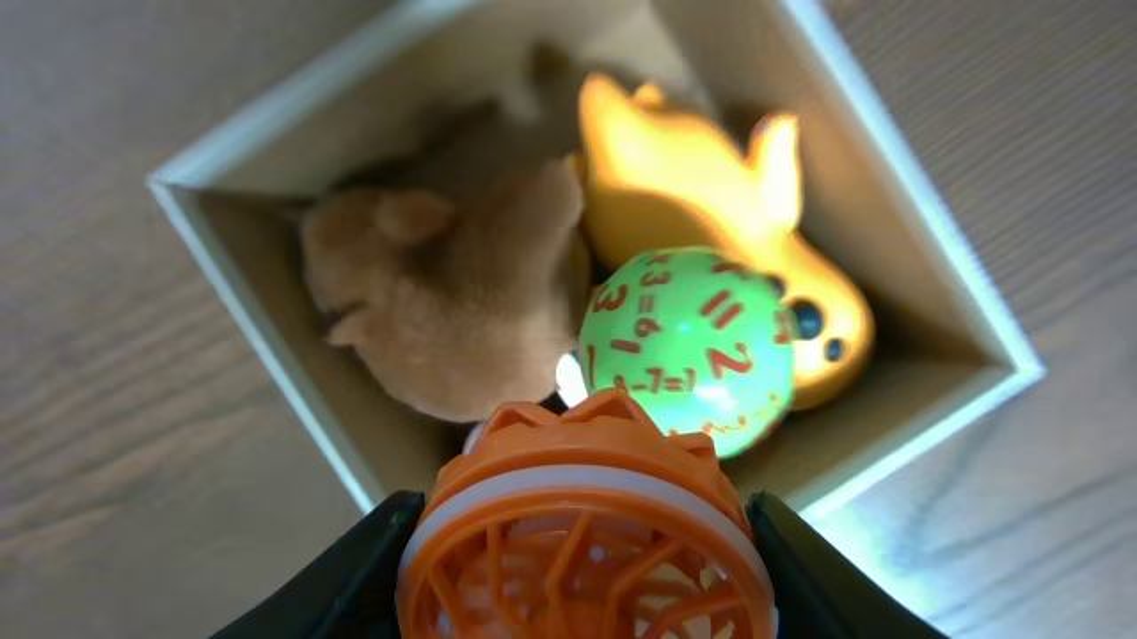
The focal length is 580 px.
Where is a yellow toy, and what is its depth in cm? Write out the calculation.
Pixel: (677, 192)
Endpoints: (580, 99), (873, 323)
Size in the image = sqrt((873 - 580)^2 + (323 - 99)^2) = 369 px
Actual size ≈ 12.5 cm
Distance from the camera = focal length * actual size / size in the image = 580 * 12.5 / 369 = 19.6 cm
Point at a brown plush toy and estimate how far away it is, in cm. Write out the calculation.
Pixel: (452, 283)
Endpoints: (341, 315), (588, 280)
Size in the image = sqrt((588 - 341)^2 + (315 - 280)^2) = 249 px
Actual size ≈ 8.6 cm
Distance from the camera = focal length * actual size / size in the image = 580 * 8.6 / 249 = 20.0 cm
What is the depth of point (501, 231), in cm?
18.6
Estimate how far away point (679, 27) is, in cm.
24.2
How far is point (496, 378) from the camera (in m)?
0.20
